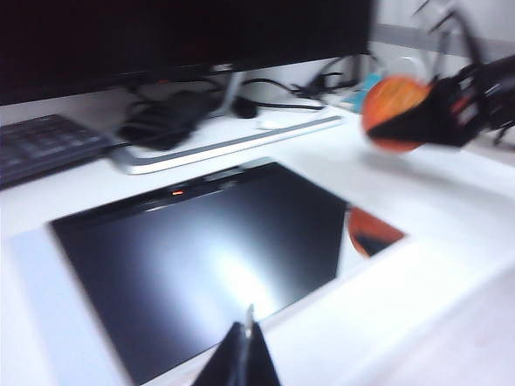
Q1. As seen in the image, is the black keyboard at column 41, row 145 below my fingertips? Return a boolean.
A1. False

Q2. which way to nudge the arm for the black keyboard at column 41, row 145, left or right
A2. left

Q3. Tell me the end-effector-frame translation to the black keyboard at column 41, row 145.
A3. Left: 25.3 centimetres, down: 9.5 centimetres, forward: 31.7 centimetres

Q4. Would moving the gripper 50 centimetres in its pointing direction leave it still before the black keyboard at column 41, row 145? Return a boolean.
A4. False

